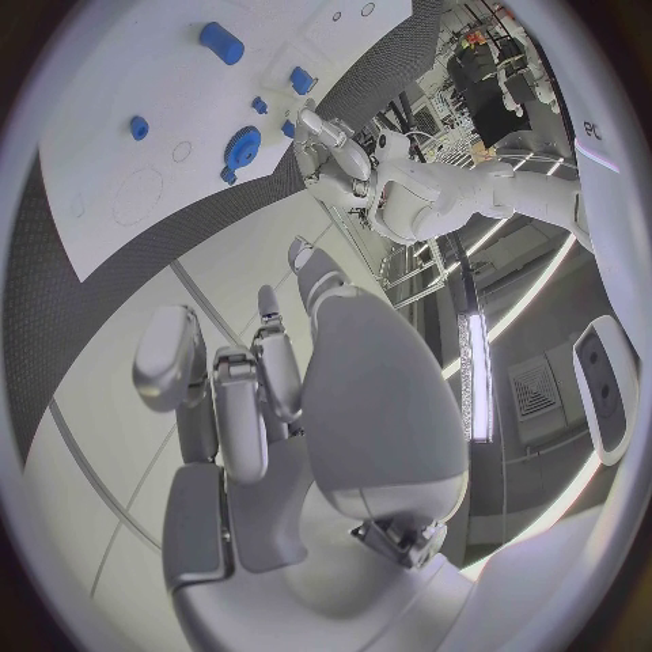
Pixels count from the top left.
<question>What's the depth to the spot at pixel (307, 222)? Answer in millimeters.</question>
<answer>1285mm</answer>
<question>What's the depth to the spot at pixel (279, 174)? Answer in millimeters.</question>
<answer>431mm</answer>
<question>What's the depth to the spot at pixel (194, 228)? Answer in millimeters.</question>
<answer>314mm</answer>
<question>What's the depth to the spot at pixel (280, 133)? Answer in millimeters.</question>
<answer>270mm</answer>
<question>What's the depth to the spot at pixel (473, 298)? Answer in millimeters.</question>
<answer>563mm</answer>
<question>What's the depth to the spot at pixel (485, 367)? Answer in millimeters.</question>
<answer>480mm</answer>
